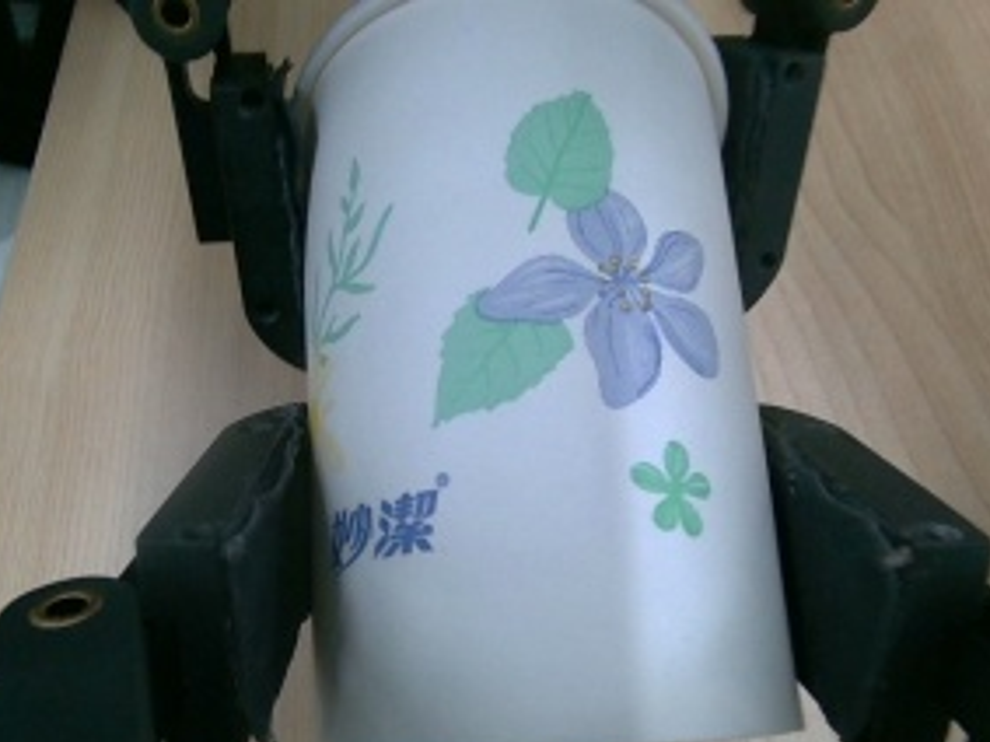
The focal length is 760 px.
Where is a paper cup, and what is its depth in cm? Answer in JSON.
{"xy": [550, 607], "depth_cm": 6.2}
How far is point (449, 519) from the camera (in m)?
0.065
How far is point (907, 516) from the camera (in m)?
0.067
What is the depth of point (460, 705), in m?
0.062
